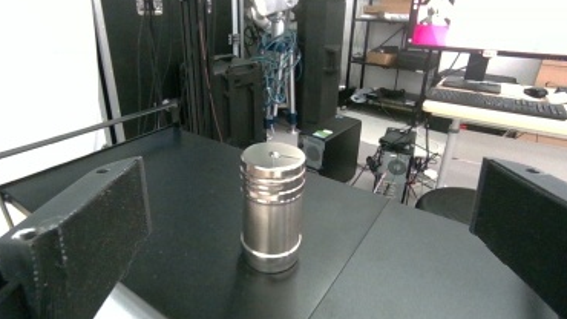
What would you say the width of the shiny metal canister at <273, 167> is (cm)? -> The physical width of the shiny metal canister at <273, 167> comes out to 3.5 centimeters.
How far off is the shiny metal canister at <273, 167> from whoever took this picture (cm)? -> From the viewpoint of this photo, the shiny metal canister at <273, 167> is 19.1 centimeters away.
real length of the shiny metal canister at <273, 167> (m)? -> The real-world length of the shiny metal canister at <273, 167> comes to approximately 0.085 meters.
